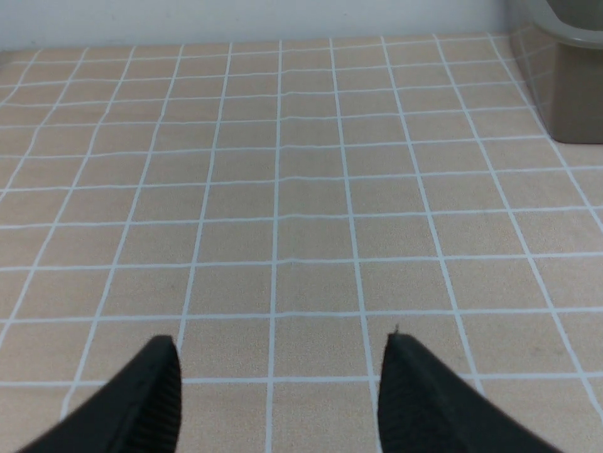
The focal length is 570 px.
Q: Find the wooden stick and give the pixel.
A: Not in view
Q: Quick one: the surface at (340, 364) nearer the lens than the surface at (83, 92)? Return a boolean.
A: True
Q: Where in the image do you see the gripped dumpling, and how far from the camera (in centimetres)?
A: Can't see any gripped dumpling
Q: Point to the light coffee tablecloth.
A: (240, 207)
